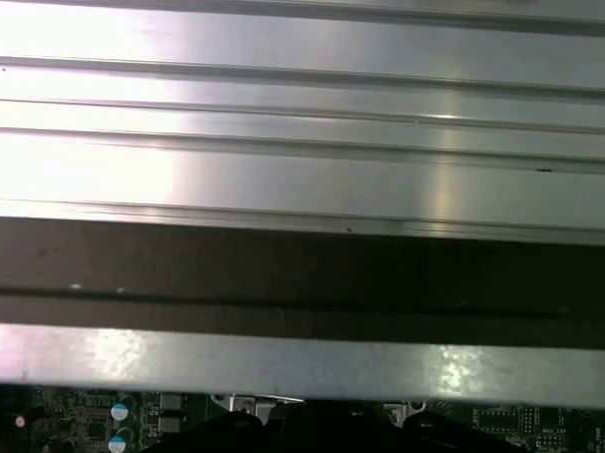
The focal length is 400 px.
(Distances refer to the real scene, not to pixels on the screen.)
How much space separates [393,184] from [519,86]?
8.9 centimetres

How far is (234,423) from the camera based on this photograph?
0.105 meters

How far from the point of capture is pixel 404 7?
221 mm

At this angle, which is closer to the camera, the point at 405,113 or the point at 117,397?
the point at 117,397

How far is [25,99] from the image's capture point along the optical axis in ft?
0.706

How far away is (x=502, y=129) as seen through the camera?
0.218 metres

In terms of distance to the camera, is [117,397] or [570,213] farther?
[570,213]

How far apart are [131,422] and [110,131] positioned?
0.149m

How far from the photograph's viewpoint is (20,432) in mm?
181

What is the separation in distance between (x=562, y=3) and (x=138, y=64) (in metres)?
0.238

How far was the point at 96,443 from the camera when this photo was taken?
18.6 cm

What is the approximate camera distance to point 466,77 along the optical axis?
21.9cm

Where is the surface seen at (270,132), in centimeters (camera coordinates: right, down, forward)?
(-1.8, -5.1, 21.7)

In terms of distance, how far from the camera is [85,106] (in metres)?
0.216

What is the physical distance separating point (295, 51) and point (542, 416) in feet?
0.739

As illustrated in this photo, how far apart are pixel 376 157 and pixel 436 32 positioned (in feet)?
0.258

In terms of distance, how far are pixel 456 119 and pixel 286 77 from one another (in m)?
0.096

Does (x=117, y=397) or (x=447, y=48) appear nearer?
(x=117, y=397)

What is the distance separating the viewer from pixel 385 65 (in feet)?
0.720

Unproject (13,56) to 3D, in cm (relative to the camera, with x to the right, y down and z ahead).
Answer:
(-15.9, -9.4, 21.6)

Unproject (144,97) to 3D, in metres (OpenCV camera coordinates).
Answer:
(-0.086, -0.071, 0.216)
